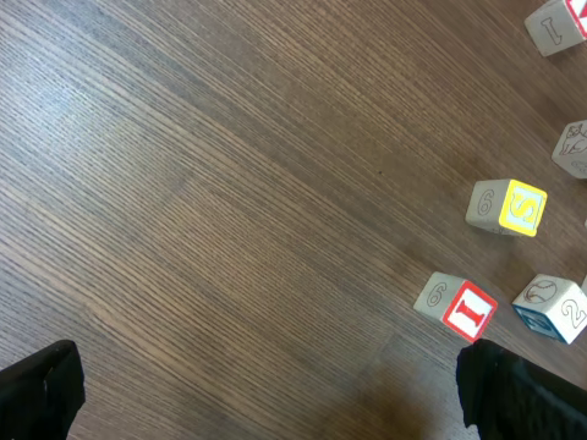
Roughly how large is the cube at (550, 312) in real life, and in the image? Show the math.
Real size ≈ 4.3 cm
Edges: (534, 331), (576, 284)
Size in the image = sqrt((576 - 534)^2 + (331 - 284)^2) = 63 px
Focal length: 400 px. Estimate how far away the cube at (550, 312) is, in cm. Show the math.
Distance from the camera = focal length * real size / size in the image = 400 * 4.3 / 63 = 27.3 cm
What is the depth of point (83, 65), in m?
0.214
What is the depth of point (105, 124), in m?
0.218
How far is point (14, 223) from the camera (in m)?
0.209
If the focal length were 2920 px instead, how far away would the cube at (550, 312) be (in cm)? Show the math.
Distance from the camera = focal length * real size / size in the image = 2920 * 4.3 / 63 = 199.3 cm
